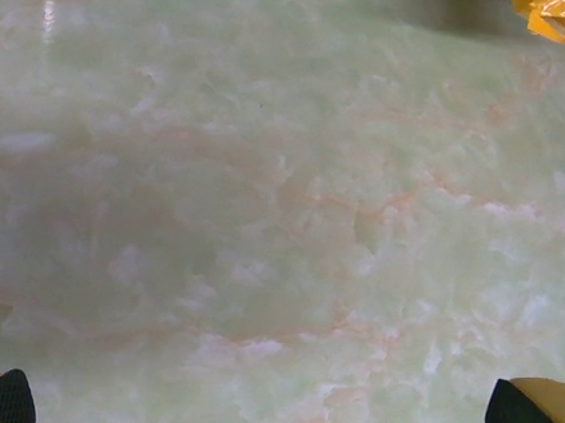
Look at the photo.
Question: Which one is more distant from the lens: pixel <476, 174> or pixel <357, 366>?
Answer: pixel <476, 174>

Question: Which of these is closer to the viewer: pixel <251, 19> or pixel <481, 86>?
Answer: pixel <251, 19>

Question: Which one is more distant from the lens: pixel <452, 348> or pixel <191, 320>?
Answer: pixel <452, 348>

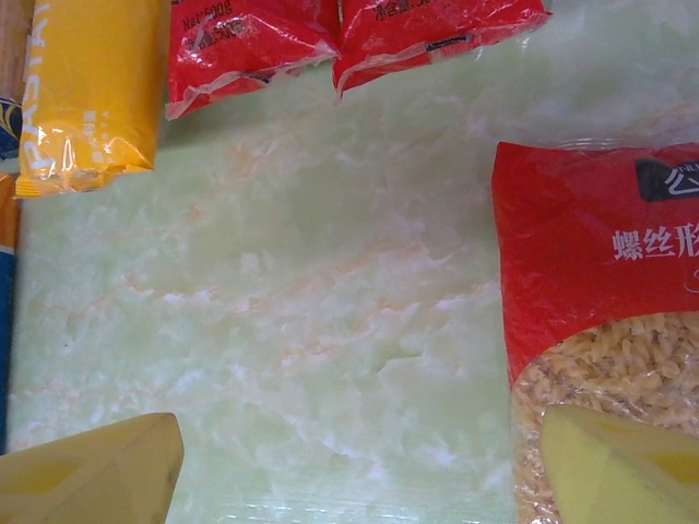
Question: Which one is more distant from the lens: pixel <398, 307> or pixel <244, 178>?
Answer: pixel <244, 178>

Question: Which of these is closer to the viewer: pixel <156, 495> or pixel <232, 259>?
Answer: pixel <156, 495>

